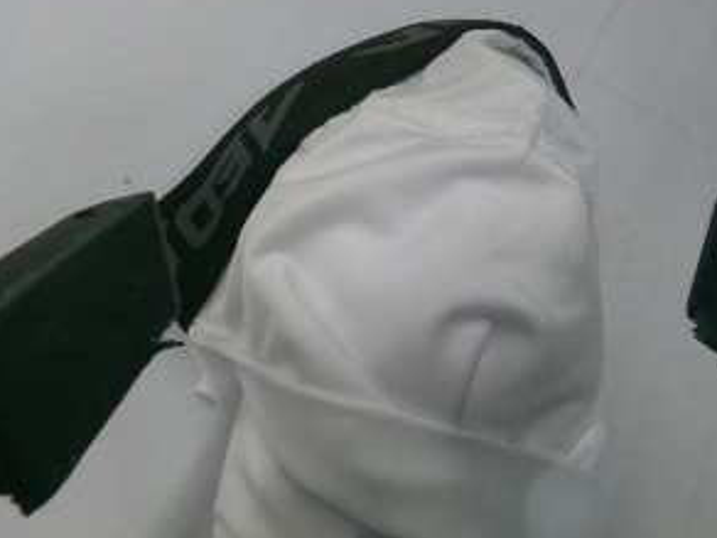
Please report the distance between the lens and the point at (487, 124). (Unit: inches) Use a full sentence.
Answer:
The point at (487, 124) sits 4.1 inches from the camera.
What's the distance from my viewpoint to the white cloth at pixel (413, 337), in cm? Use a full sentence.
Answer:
The camera sees the white cloth at pixel (413, 337) at a depth of 8.7 centimetres.
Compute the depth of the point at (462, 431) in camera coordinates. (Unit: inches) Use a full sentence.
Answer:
The estimated depth of the point at (462, 431) from the camera is 3.4 inches.
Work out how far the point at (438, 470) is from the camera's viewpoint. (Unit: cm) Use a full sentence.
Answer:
The estimated depth of the point at (438, 470) from the camera is 8.3 centimetres.
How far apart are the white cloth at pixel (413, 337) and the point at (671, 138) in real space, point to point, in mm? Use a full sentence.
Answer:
A string stretched from the white cloth at pixel (413, 337) to the point at (671, 138) would measure 170 millimetres.
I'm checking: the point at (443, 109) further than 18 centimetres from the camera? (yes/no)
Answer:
no
